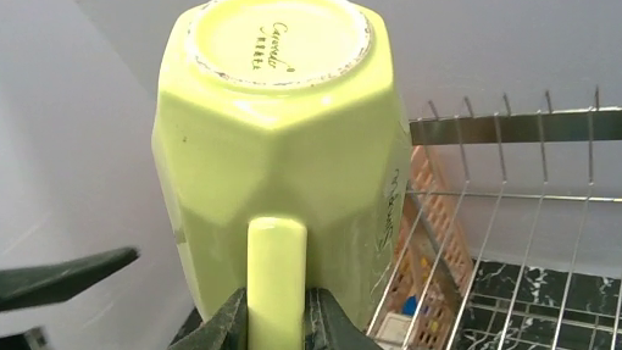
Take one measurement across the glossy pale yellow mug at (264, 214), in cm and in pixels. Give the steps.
Physical size ≈ 7.0 cm
Opposite edges: (176, 234), (407, 182)
Apparent size = √((407 - 176)² + (234 - 182)²) = 237 px
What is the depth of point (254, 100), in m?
0.11
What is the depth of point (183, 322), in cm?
95.0
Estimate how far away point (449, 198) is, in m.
0.64
